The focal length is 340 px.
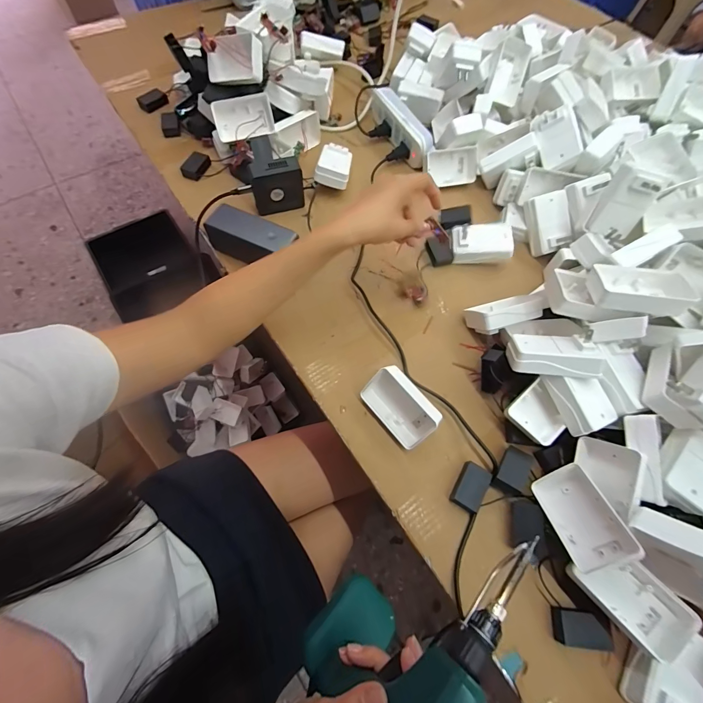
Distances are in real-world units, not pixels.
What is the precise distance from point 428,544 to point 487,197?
21.65 inches

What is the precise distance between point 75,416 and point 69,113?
6.812 feet

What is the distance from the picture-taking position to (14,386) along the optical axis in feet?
0.70

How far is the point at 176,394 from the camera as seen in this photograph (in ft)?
2.97

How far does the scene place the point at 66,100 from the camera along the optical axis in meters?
1.57

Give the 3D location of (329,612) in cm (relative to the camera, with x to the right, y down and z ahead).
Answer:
(-2.2, 25.3, 32.8)

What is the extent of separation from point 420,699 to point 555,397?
30.4 centimetres

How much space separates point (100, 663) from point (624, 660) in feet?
1.46

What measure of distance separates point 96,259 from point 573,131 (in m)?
1.57

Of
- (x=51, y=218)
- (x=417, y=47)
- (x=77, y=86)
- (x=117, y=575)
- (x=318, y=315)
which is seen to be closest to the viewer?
(x=117, y=575)

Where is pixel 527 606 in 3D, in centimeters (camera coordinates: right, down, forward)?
(17.8, 25.9, 34.8)

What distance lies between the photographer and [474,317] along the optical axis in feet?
1.48

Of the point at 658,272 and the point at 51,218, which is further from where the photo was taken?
the point at 51,218

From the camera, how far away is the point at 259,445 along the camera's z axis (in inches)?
21.86

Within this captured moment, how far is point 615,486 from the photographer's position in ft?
1.17

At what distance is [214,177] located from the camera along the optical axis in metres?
0.57

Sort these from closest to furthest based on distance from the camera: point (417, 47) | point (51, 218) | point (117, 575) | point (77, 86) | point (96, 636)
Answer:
1. point (96, 636)
2. point (117, 575)
3. point (417, 47)
4. point (51, 218)
5. point (77, 86)

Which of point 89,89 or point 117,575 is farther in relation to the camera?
point 89,89

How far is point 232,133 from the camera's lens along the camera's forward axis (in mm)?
527

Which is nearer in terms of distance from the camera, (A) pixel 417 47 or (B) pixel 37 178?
(A) pixel 417 47

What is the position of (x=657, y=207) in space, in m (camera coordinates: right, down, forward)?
(0.405, -0.191, 0.453)

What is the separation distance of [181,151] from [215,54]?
15.7cm

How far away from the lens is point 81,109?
157.9 centimetres
